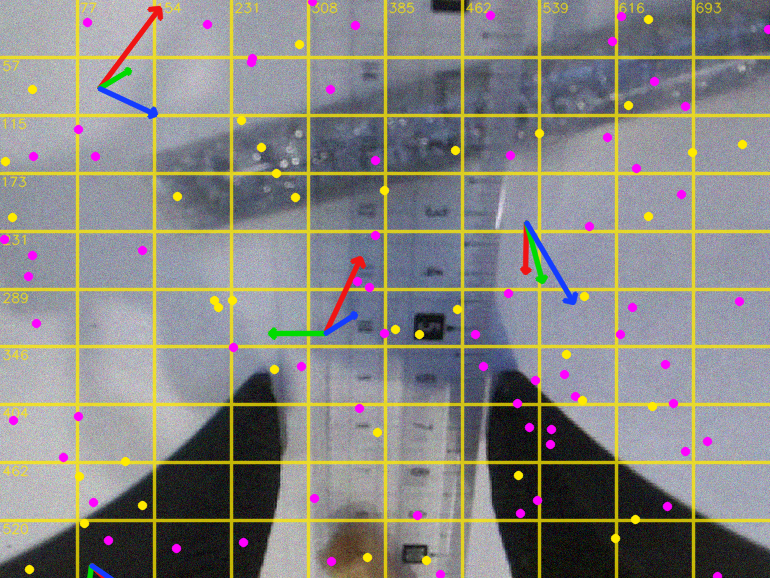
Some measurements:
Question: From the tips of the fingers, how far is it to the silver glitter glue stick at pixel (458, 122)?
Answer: 57 millimetres

